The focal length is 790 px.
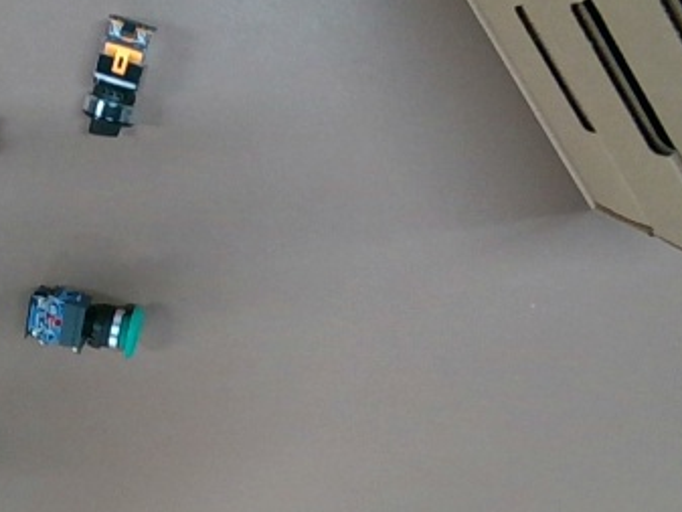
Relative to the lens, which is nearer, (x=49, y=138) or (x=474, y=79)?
(x=49, y=138)

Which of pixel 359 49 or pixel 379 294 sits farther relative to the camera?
pixel 379 294

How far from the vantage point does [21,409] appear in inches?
22.42

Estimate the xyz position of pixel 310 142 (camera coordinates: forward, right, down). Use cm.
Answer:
(54.8, -2.2, -7.8)

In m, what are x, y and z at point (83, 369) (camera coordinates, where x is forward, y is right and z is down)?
(0.568, -0.193, 0.085)

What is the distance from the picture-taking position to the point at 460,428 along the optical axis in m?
0.625

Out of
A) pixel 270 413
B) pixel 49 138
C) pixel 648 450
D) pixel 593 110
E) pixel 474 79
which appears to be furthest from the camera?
pixel 648 450

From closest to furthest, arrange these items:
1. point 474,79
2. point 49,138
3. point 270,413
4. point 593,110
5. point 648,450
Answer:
1. point 593,110
2. point 49,138
3. point 474,79
4. point 270,413
5. point 648,450

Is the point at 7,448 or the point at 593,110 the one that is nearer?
the point at 593,110

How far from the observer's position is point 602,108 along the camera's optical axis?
17.65 inches

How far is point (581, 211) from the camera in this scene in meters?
0.591

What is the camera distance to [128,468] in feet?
1.953

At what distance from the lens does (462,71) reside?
551 mm

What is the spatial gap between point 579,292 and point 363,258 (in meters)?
0.165

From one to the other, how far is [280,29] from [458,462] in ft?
1.175

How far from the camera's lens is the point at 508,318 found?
60.5cm

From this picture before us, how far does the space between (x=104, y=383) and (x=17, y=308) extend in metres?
0.086

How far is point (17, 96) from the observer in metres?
0.510

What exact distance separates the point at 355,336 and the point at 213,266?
11.9 cm

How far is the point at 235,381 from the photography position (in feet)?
1.930

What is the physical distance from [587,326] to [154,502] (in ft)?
1.185

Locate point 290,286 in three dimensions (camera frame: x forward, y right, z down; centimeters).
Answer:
(57.4, -3.8, 2.2)

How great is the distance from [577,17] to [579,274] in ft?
0.822
